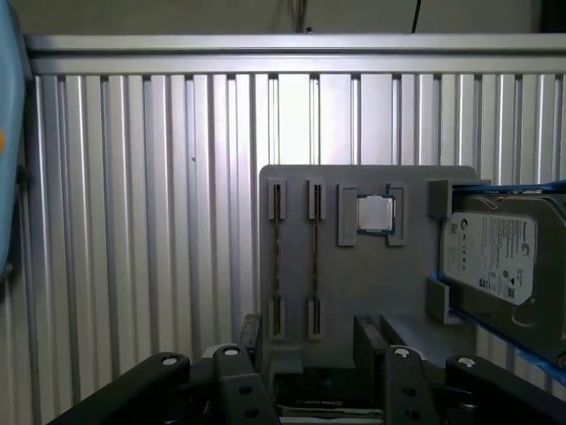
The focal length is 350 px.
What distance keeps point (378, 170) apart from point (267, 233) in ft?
0.39

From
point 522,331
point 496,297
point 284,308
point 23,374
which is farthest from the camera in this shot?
point 23,374

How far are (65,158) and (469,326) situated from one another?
42.1cm

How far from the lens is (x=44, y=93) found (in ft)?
1.06

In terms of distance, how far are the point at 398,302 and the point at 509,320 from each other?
10.9 centimetres

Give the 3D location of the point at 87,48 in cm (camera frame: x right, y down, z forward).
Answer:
(-18.2, -15.6, 32.1)

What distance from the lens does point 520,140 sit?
0.34 meters

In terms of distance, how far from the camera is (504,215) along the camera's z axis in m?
0.24

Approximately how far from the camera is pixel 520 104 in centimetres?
33.5

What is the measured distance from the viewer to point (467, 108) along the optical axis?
332 millimetres

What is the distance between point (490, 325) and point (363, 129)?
0.641 ft

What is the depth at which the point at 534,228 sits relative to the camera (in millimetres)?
213

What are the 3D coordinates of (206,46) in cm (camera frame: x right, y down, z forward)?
(-7.2, -15.8, 32.3)

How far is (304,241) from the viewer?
0.33m

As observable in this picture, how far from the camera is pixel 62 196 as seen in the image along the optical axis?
329 millimetres

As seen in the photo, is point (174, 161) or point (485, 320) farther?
point (174, 161)

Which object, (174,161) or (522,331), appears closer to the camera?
(522,331)

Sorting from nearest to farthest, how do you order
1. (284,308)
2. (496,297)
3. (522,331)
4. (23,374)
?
1. (522,331)
2. (496,297)
3. (284,308)
4. (23,374)

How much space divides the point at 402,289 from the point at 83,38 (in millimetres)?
381

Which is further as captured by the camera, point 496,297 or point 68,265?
point 68,265

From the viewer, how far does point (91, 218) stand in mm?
331

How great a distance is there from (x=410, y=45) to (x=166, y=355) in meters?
0.34

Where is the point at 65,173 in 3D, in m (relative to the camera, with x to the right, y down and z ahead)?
(-0.207, -0.041, 0.328)
